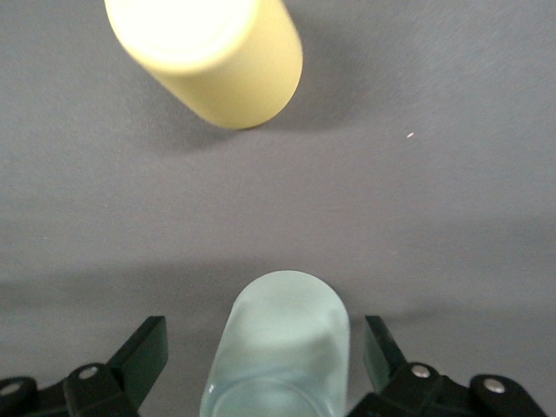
Which one is deeper in the image, the pale grey-green cup at <287, 334> or pixel <140, 243>?
That would be pixel <140, 243>.
I'm checking: pixel <83, 244> further than 44 centimetres from the camera? (yes/no)
No
I want to know how far pixel <231, 127> is from the camera.
Estimated at 19.7 centimetres.
how far is the pale grey-green cup at <287, 334> from pixel <229, 211> in real life
Roughly 8.9 centimetres in a straight line.
So how far away from us is pixel <116, 187> in this picture?
Roughly 21.1 centimetres from the viewpoint.
How far do you reckon pixel <100, 317> is from pixel <140, 243>?
My estimate is 5.9 centimetres.
Compute the norm of the vector from pixel <83, 244> to pixel <386, 160>.
Best guess: 19.7 centimetres.
